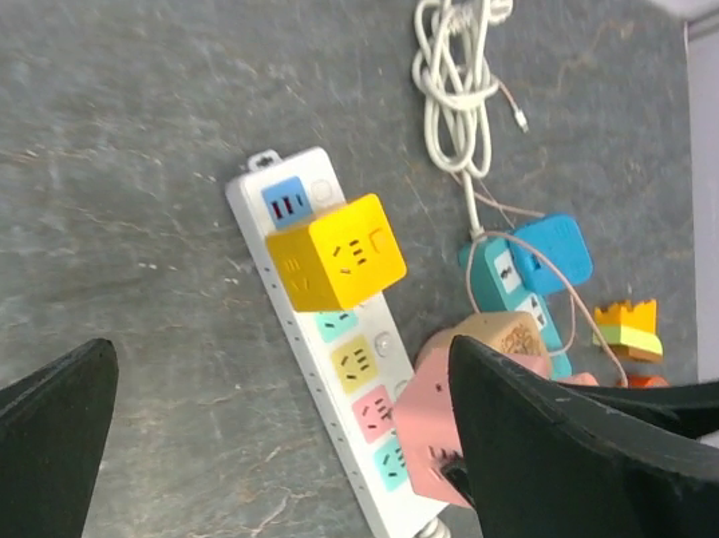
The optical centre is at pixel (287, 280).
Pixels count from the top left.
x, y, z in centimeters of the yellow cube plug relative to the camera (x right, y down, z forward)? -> (3.1, -1.8, 35.5)
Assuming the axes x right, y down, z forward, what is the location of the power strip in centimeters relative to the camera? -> (2.1, -6.8, 41.9)
